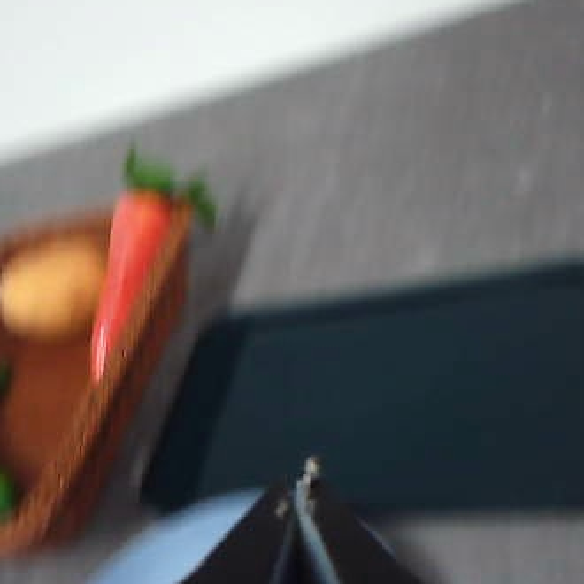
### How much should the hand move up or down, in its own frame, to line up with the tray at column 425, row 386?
You'd move 0.105 m down.

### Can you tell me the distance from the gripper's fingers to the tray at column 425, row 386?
It's 0.315 m.

